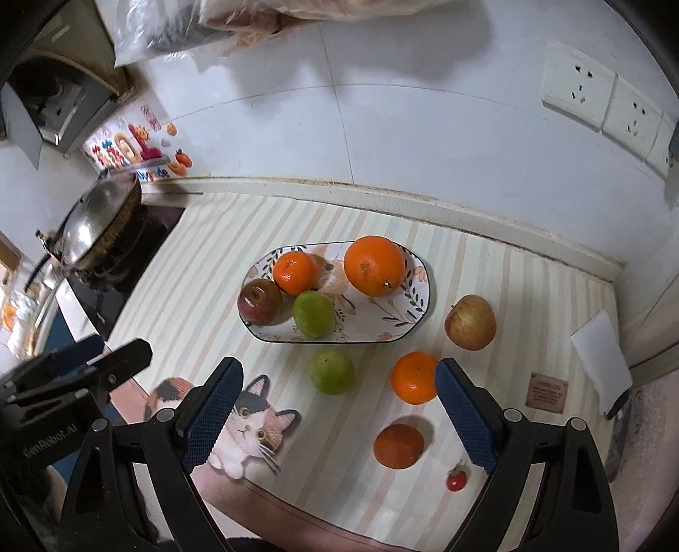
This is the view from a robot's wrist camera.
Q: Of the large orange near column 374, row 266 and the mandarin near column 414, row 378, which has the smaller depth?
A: The mandarin sits closer.
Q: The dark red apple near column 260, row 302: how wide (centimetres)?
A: Around 6.1 centimetres, I'd say.
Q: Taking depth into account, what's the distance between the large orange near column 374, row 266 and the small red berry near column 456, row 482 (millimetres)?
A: The distance is about 281 millimetres.
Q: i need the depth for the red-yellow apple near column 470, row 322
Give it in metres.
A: Close to 0.271 metres.
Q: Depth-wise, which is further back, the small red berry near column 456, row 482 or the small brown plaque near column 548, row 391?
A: It would be the small brown plaque.
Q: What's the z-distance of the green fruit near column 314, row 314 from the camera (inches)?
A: Its depth is about 12.5 inches.
